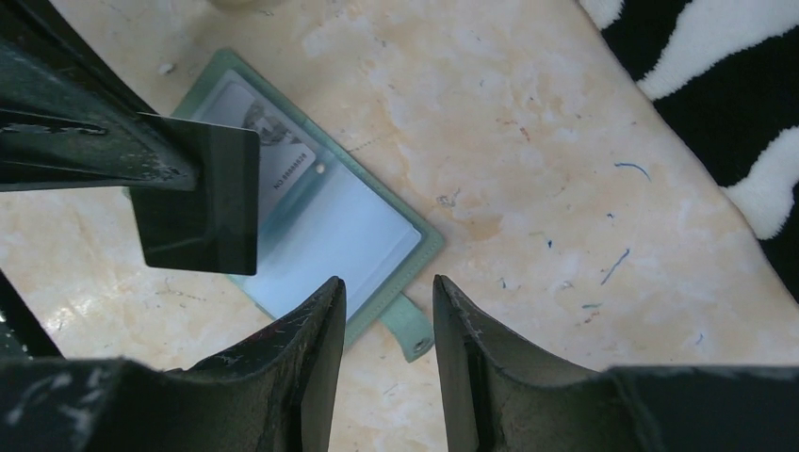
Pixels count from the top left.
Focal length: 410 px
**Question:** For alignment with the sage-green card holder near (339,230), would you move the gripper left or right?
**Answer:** Relative to the end effector, the sage-green card holder falls on the left.

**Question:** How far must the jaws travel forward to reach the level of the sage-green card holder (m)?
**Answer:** The fingertips would come level with the sage-green card holder after a forward move of 0.065 m.

